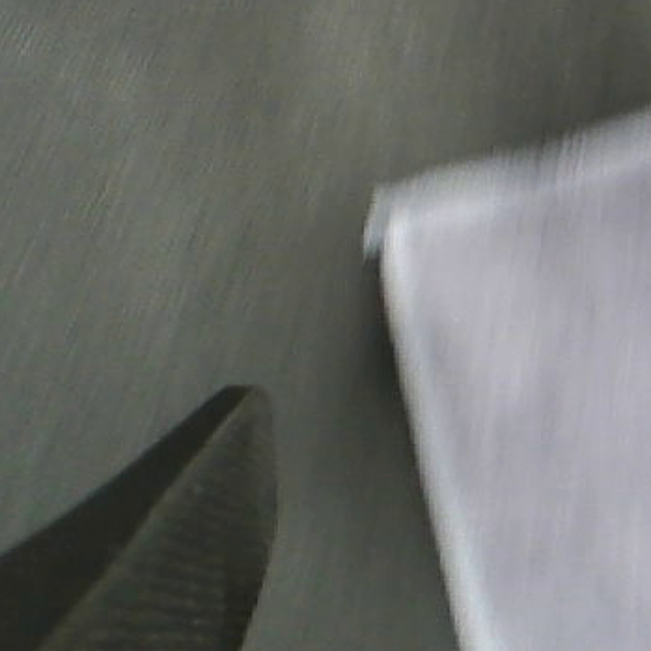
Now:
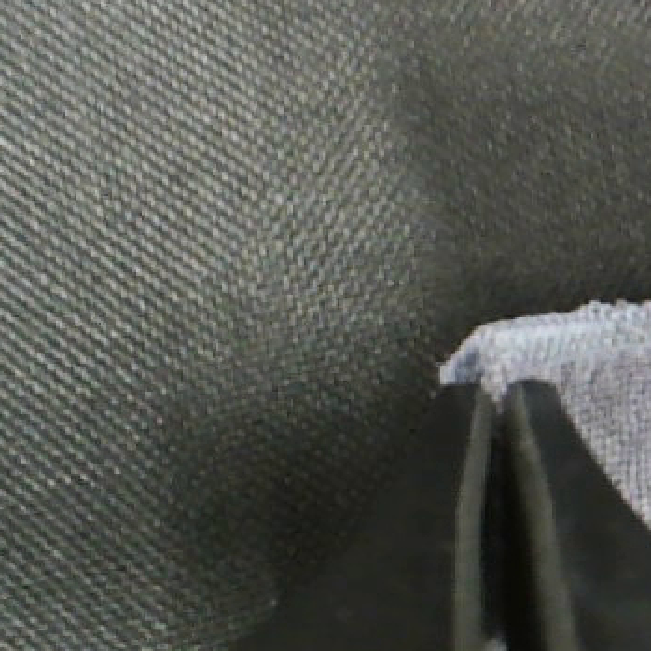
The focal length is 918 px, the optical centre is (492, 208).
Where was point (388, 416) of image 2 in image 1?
[359, 268]
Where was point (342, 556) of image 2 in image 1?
on the gripper
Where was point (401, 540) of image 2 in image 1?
on the gripper
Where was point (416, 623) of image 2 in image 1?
on the gripper
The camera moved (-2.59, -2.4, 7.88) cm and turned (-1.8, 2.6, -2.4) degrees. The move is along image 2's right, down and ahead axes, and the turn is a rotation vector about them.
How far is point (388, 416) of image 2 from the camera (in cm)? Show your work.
In image 1: (359, 268)
Lens distortion: small
Corrected for the turn = (359, 268) rotated by (1.8, -2.6, 2.4) degrees = (315, 233)
Shift in y = 233 - 416 = -183 px
Pixels from centre = 233 - 208 = 25 px
Depth = (focal length × move down - pixels from centre × move ahead) / shift = (918 × (-2.4) - 25 × 7.88) / (-183) = (-2203.2 - 197) / (-183) = -2400.2 / (-183) = 13.1 cm
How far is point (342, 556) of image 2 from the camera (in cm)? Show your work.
In image 1: it moves with the camera, so can't triangulate
Depth by eye ≈ 7.8 cm
